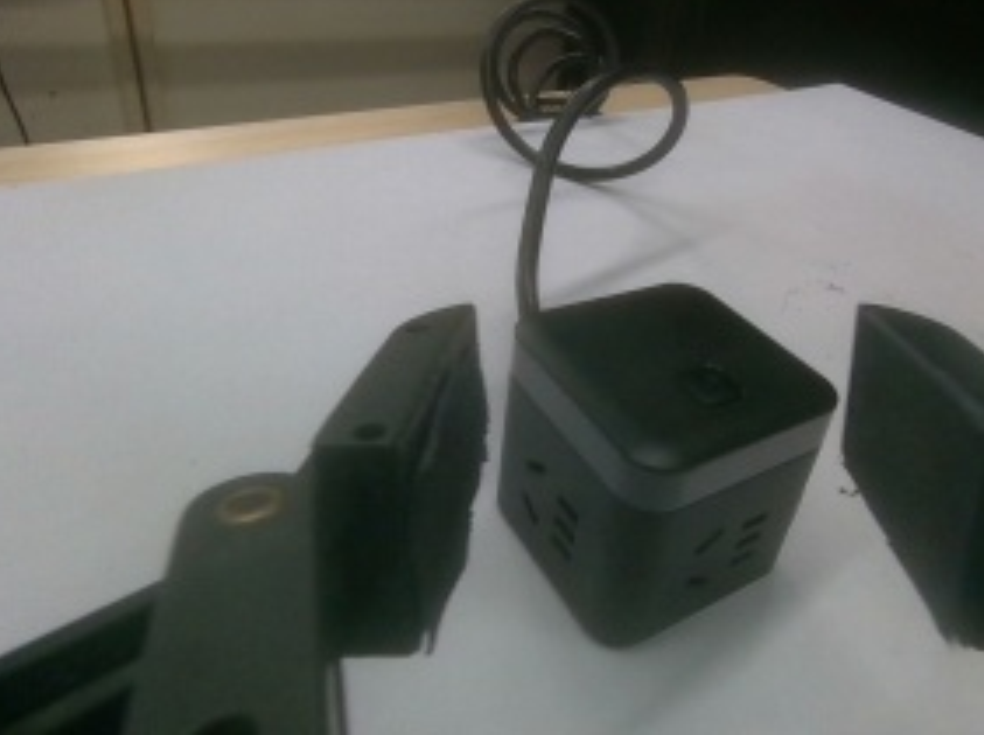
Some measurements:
The physical width of the black cube-shaped power socket at pixel x=667, y=421 comes out to 7 centimeters.
The camera depth at the black cube-shaped power socket at pixel x=667, y=421 is 15 centimeters.
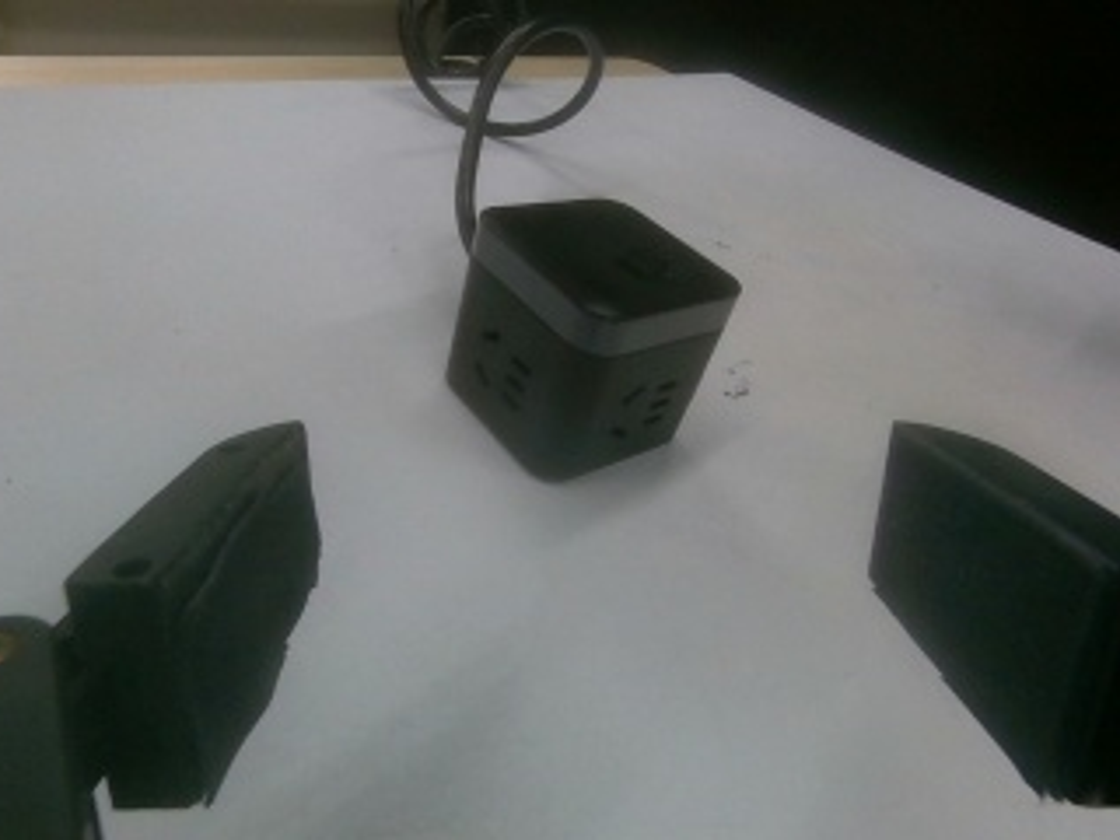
The camera depth at the black cube-shaped power socket at pixel x=596, y=306 is 18 centimeters.
